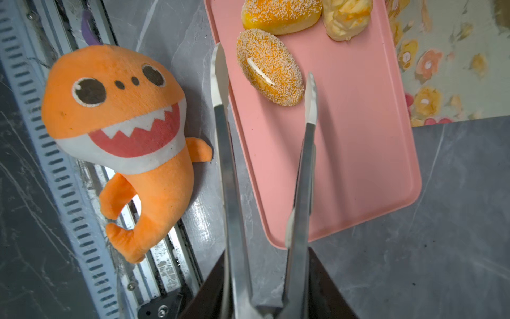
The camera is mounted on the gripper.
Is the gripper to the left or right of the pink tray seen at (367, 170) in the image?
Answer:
left
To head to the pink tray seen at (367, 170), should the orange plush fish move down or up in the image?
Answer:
down
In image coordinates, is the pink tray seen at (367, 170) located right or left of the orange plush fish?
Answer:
right
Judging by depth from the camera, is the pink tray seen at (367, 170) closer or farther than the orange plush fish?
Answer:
farther
